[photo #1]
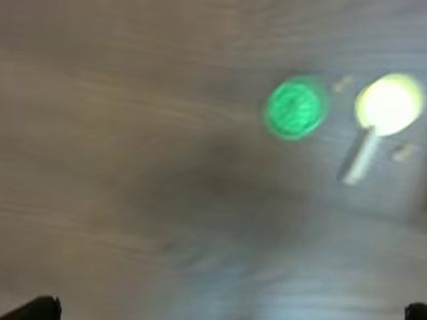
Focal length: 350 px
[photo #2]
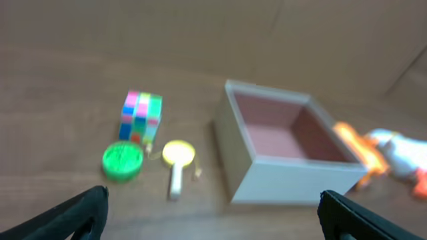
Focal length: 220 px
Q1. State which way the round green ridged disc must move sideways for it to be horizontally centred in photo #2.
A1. Right

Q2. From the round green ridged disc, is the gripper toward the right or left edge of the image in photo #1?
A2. Left

